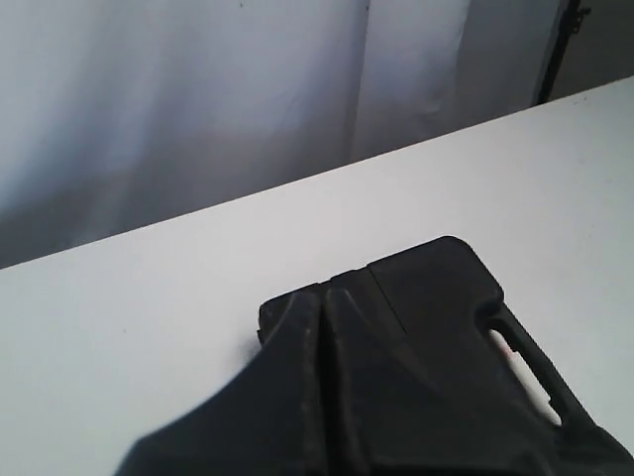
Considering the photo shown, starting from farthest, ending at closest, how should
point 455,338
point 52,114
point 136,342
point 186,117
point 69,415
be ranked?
point 186,117
point 52,114
point 136,342
point 69,415
point 455,338

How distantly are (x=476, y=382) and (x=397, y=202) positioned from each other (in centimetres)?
24.9

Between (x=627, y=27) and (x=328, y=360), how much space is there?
990 mm

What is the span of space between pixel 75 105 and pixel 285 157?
0.312 m

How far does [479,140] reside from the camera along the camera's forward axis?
0.641 metres

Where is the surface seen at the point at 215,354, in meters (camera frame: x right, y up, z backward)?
(-0.096, -0.133, -0.470)

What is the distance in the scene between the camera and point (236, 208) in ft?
1.942

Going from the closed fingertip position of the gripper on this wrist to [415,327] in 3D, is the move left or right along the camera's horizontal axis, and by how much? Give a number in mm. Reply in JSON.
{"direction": "right", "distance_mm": 83}

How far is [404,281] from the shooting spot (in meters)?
0.441

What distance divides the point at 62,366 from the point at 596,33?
0.957 meters

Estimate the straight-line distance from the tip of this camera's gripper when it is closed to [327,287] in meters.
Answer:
0.326

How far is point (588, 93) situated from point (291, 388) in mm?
751

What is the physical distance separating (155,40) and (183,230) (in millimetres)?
228

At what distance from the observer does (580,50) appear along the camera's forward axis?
2.914 feet

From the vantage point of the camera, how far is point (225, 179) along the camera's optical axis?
2.557 ft

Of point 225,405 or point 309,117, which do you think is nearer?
point 225,405

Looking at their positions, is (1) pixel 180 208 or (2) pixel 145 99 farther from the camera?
(1) pixel 180 208

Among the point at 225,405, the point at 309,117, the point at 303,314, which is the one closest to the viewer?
the point at 225,405

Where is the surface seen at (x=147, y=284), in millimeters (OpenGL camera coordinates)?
(-181, -73, -527)

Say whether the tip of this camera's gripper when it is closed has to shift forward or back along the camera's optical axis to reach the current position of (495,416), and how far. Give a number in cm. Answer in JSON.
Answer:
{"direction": "forward", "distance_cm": 24.2}

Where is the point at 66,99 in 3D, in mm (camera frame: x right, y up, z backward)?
(-298, 140, -592)

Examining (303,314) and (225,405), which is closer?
(225,405)

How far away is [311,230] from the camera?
1.843ft

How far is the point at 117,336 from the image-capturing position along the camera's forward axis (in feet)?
1.603

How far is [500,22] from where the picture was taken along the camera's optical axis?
783mm

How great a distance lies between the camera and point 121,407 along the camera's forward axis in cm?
44.2

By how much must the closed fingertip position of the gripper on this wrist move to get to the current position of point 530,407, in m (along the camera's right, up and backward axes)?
(0.160, -0.111, -0.250)
